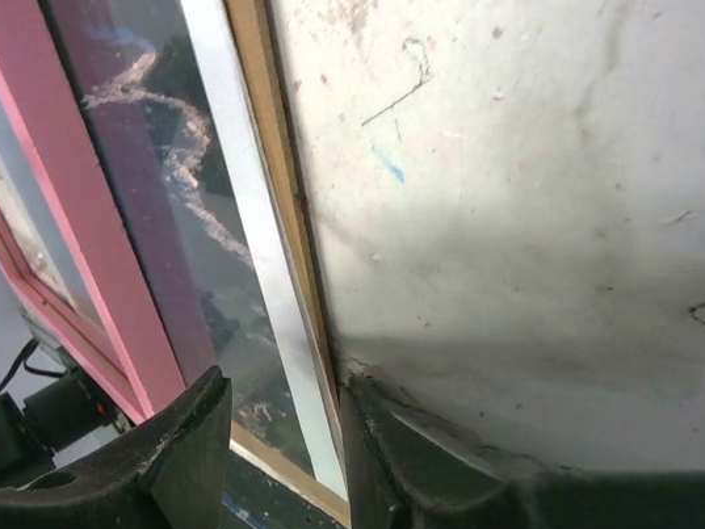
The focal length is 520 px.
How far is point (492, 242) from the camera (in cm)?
9.3
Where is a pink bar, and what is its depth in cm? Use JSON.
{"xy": [9, 36], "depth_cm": 17.1}
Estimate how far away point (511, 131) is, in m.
0.081
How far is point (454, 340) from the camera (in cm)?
11.3
